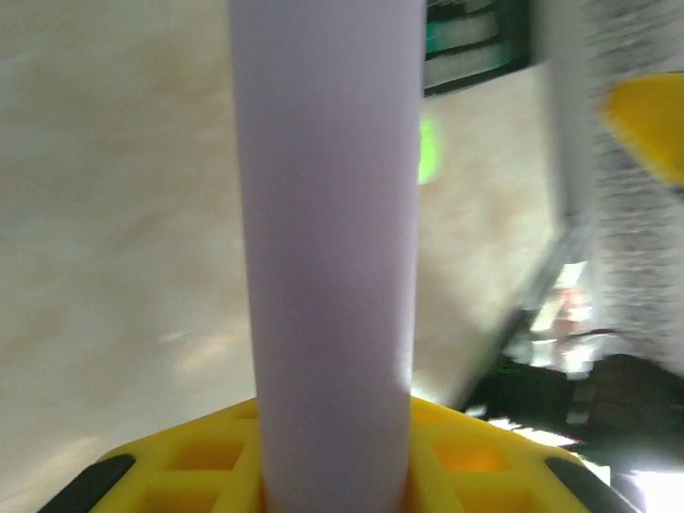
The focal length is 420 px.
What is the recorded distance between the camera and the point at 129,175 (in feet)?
0.53

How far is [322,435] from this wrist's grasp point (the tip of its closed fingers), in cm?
3.9

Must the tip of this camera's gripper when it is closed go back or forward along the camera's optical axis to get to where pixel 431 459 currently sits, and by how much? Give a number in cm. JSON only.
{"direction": "back", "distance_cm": 3.0}

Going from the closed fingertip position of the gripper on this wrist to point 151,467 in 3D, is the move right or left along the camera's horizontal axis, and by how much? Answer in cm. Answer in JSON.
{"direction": "left", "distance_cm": 2.8}

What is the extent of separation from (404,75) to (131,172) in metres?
0.14

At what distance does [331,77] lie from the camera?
4.7 cm

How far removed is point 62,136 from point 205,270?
74mm

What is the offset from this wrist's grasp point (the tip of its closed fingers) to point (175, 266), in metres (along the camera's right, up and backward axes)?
(-0.068, 0.031, -0.084)

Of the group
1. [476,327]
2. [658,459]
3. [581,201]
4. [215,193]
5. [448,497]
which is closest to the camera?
[448,497]

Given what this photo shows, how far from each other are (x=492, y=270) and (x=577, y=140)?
0.27m

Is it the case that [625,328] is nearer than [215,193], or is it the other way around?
[215,193]

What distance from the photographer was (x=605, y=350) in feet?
2.19

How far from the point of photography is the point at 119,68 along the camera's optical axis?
158mm

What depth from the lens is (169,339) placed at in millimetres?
177

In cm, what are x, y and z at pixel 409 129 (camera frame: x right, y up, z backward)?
(0.9, 1.6, -5.3)

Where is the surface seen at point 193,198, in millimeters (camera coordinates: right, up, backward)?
(-61, 27, -182)

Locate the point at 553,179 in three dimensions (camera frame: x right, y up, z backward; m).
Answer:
(0.281, 0.104, -0.537)

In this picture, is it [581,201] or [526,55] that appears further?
[581,201]

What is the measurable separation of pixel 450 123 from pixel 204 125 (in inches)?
8.79

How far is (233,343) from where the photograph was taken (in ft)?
0.66

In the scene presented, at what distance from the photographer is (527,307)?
48.7 centimetres

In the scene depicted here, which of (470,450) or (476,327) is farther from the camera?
(476,327)

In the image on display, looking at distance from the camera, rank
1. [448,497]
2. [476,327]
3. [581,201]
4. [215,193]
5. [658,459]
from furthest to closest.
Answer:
[581,201]
[476,327]
[658,459]
[215,193]
[448,497]

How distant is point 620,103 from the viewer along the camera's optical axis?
0.20 meters

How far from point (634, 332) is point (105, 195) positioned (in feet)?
2.39

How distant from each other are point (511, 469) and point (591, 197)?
621 mm

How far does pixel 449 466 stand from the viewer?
0.234 feet
